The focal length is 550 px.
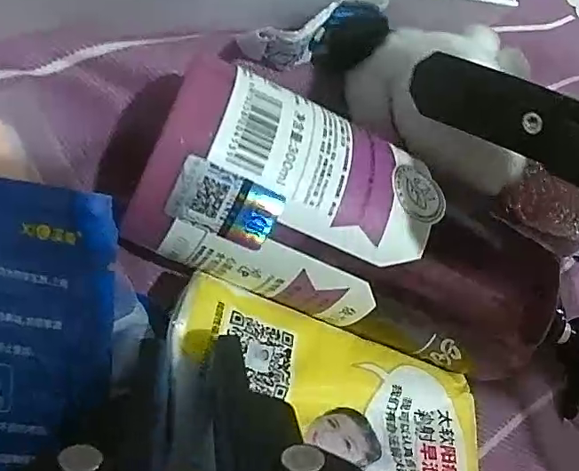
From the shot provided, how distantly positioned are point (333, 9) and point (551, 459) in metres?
0.20

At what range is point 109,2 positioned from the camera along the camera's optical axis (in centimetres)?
15.4

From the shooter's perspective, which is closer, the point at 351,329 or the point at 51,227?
the point at 51,227

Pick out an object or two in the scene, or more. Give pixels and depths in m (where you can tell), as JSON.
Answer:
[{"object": "yellow packet", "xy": [331, 387]}, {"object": "white box", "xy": [190, 0], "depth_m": 0.169}]

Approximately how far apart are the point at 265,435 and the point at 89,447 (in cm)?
3.0

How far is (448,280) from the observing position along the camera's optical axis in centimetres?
15.4

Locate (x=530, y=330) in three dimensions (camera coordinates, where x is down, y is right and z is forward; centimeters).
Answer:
(3.1, 8.0, 16.6)

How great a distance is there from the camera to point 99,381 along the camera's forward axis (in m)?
0.13

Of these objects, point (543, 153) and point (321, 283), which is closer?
point (543, 153)

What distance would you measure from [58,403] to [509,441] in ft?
0.56

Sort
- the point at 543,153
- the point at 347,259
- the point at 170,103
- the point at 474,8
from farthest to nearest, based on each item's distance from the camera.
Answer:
the point at 474,8 > the point at 170,103 > the point at 347,259 > the point at 543,153

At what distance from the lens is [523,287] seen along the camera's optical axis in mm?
164

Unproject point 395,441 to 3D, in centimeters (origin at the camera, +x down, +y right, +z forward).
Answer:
(5.4, 3.0, 13.7)

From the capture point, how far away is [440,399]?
0.15 meters

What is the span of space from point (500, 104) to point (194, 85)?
0.08 meters

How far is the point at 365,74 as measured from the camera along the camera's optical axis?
0.18 m

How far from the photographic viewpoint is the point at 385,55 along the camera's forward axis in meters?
0.18

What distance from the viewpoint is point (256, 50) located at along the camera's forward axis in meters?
0.19
